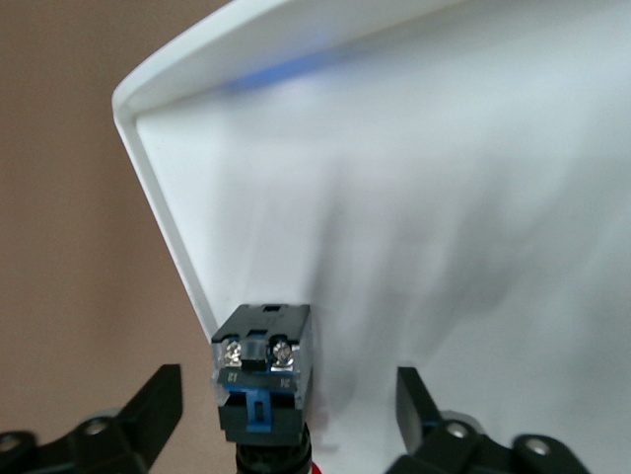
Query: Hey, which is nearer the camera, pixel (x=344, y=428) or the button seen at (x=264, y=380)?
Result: the button seen at (x=264, y=380)
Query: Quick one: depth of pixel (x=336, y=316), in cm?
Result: 16.3 cm
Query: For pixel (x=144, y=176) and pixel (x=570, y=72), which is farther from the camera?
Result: pixel (x=144, y=176)
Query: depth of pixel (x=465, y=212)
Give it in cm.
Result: 14.0 cm
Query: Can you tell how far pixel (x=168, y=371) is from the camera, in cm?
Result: 14.0 cm
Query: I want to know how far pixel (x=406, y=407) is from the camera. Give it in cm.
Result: 13.2 cm
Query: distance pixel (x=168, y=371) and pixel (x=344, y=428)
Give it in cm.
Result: 8.8 cm
